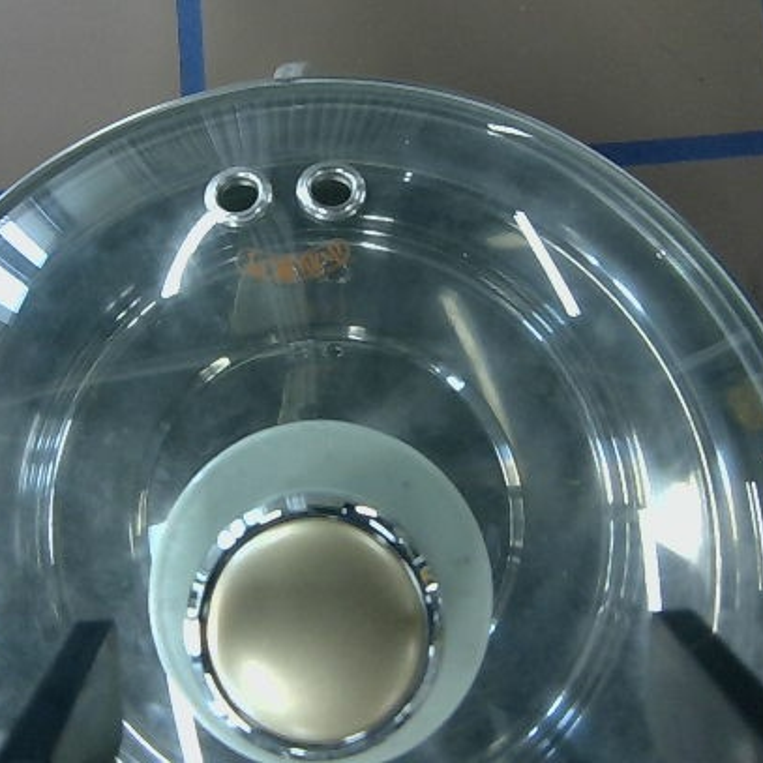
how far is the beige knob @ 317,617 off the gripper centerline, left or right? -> left: 1.1 centimeters
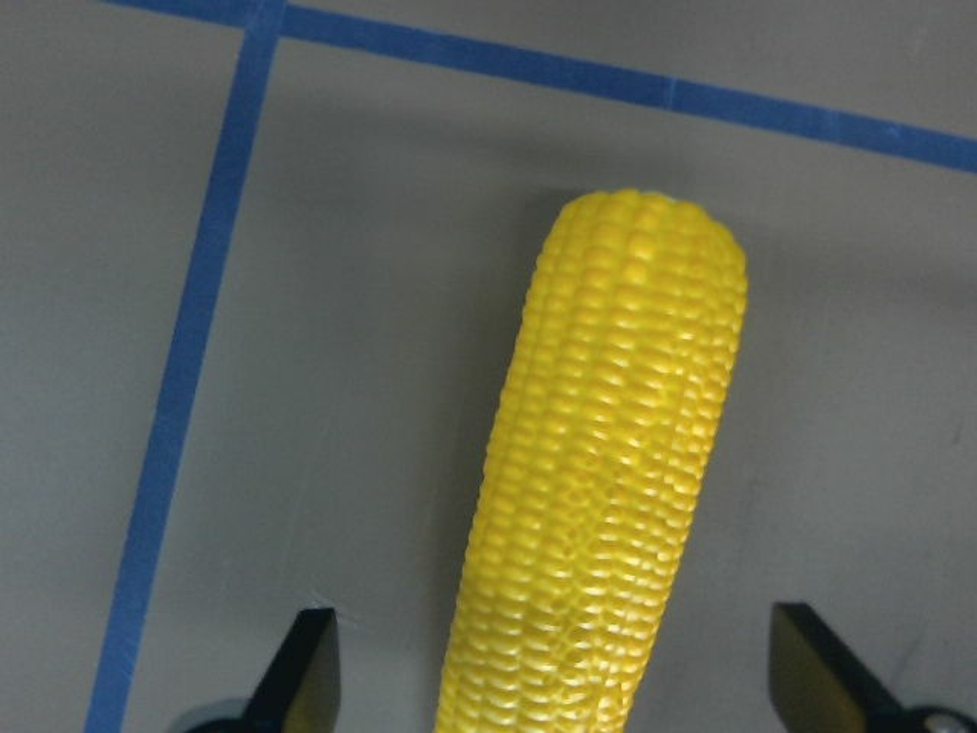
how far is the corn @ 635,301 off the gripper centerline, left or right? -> right: 1.8 centimeters
